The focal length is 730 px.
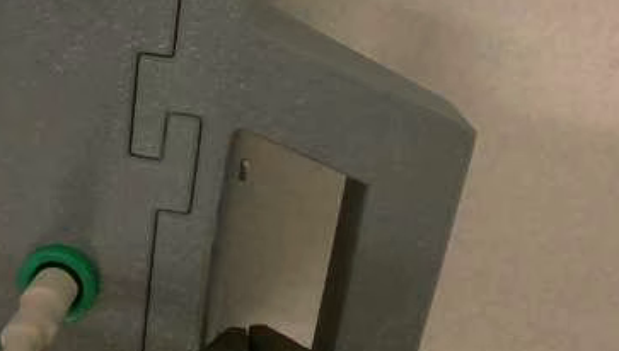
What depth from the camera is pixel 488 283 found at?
0.22 metres

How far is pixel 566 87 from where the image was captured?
0.659 ft

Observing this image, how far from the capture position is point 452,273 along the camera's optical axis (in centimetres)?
21.7

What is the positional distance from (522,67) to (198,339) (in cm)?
11.9

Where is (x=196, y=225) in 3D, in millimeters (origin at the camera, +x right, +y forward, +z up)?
(-19, 118, -8)

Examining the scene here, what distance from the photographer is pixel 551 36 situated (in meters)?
0.20

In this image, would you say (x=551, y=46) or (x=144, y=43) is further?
(x=551, y=46)

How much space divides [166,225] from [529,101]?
0.391 feet

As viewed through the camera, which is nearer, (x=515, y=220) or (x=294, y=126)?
(x=294, y=126)

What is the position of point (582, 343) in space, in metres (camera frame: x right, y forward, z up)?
(0.079, 0.223, -0.050)

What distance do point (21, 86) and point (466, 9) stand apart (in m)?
0.12

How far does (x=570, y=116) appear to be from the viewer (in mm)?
203

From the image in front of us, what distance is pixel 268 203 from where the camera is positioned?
197 millimetres

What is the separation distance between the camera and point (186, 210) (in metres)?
0.12

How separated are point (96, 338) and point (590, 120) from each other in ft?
0.47

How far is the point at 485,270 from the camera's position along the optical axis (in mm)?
216

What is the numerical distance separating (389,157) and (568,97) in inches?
4.09

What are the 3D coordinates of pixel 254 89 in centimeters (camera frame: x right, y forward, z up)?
(-0.9, 11.1, 1.3)

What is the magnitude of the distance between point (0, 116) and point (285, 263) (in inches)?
4.14

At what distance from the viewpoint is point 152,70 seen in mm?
110

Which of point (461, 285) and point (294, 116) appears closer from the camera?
point (294, 116)
